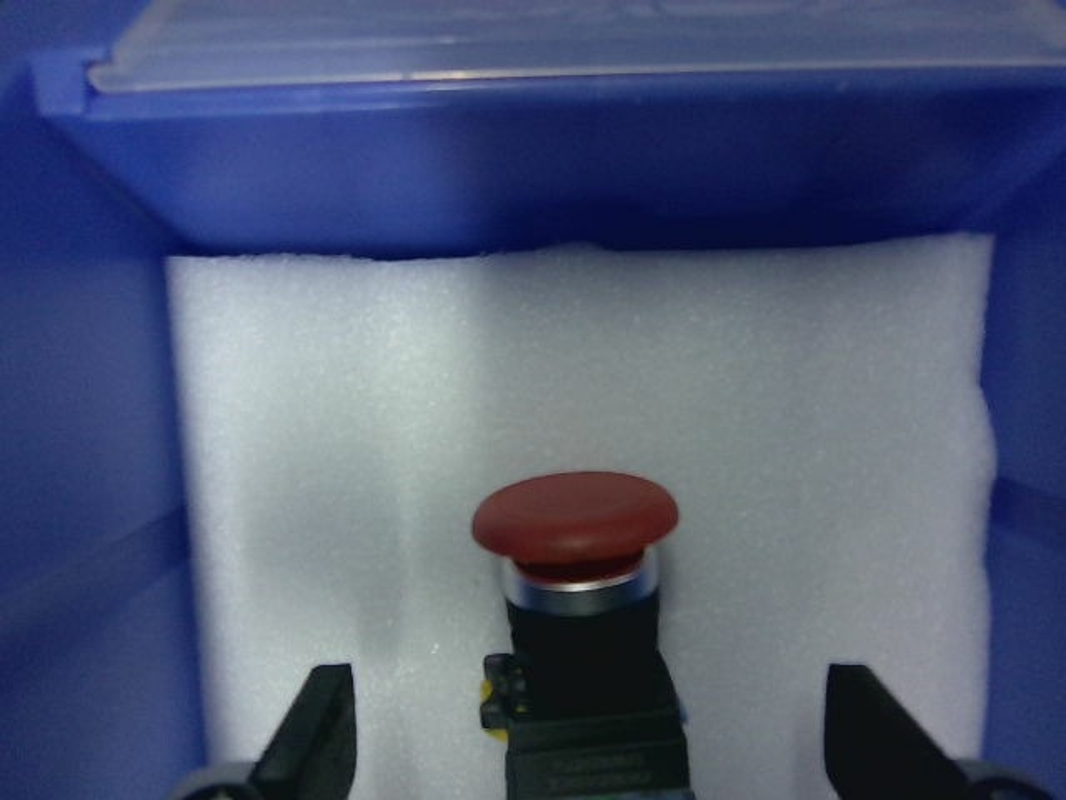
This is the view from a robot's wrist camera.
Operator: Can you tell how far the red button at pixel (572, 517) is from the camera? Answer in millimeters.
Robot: Maybe 146 mm.
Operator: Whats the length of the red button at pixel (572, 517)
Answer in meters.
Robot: Approximately 0.041 m.
